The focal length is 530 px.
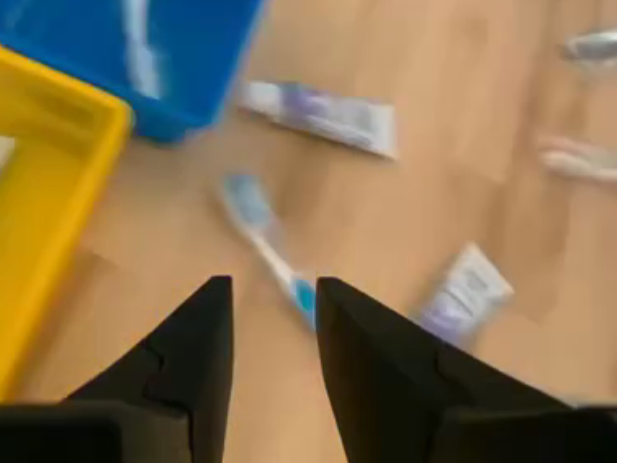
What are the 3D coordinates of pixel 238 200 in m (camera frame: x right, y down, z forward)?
(-0.037, -0.016, 0.273)

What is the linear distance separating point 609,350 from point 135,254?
29.7 cm

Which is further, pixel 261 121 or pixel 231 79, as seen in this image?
pixel 261 121

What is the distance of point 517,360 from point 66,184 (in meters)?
0.273

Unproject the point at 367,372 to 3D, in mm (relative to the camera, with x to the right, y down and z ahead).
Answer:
(8, 20, 79)

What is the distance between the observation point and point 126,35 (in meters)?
0.286

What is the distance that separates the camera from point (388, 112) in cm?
33.8

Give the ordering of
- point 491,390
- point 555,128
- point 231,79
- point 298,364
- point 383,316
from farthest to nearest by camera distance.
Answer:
point 555,128
point 298,364
point 231,79
point 383,316
point 491,390

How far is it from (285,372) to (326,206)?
0.096 metres

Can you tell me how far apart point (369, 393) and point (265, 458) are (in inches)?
7.90

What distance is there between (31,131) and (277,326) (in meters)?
0.158

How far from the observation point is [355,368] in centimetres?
8.4

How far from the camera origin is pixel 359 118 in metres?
0.321

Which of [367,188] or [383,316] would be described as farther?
[367,188]

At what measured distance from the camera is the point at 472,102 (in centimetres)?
37.9

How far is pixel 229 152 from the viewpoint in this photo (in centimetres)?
29.6

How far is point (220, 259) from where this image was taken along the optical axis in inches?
10.88

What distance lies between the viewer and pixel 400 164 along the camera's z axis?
0.340 meters

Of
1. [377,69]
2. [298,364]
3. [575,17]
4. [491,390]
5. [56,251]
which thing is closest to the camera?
[491,390]

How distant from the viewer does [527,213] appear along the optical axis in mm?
369

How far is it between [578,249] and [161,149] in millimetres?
278

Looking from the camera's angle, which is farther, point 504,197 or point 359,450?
point 504,197

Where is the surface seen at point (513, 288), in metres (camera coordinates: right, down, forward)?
(0.123, 0.035, 0.346)
